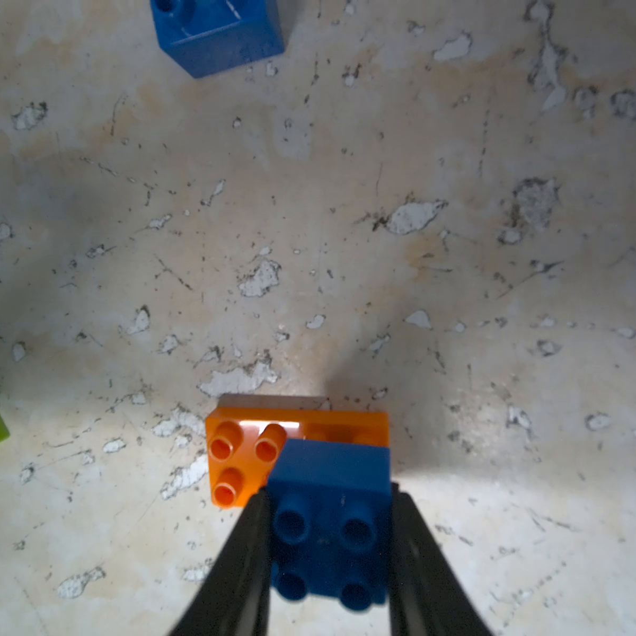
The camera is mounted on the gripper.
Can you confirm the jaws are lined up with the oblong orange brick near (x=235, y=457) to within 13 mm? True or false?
false
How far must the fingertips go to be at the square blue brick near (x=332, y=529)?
~14 mm
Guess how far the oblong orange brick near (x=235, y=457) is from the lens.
~118 mm
